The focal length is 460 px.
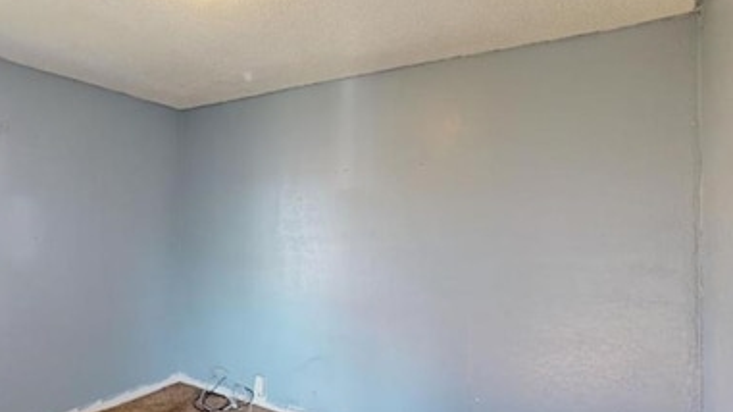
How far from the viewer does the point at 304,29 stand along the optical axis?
2.27m

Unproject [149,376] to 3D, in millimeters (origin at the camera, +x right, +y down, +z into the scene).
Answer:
(-1710, 1328, 3395)

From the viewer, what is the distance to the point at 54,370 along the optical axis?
9.00 feet

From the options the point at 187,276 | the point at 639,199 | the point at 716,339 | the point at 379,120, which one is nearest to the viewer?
the point at 716,339

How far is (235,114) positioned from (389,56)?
4.62 feet

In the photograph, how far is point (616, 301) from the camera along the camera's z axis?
2264 mm

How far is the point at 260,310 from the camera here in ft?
10.7

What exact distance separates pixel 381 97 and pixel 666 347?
75.5 inches

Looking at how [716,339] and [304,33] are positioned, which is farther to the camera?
[304,33]

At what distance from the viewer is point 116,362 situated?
124 inches

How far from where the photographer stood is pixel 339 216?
2.98m

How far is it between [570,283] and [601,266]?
158 millimetres

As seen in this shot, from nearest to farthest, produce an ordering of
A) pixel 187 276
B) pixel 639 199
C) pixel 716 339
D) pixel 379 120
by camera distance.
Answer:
pixel 716 339 → pixel 639 199 → pixel 379 120 → pixel 187 276

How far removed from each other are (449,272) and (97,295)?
2.40 metres

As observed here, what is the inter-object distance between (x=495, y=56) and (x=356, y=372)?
2.02 m

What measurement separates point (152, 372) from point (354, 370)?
171 centimetres

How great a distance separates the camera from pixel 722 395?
180 centimetres

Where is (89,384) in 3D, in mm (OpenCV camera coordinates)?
(-1921, 1227, 2956)

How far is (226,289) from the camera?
11.3 feet

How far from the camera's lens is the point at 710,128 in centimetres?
198

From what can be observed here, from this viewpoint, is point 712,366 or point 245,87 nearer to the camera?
point 712,366

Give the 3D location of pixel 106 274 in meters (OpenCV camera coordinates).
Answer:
(-1.88, 0.49, 3.10)
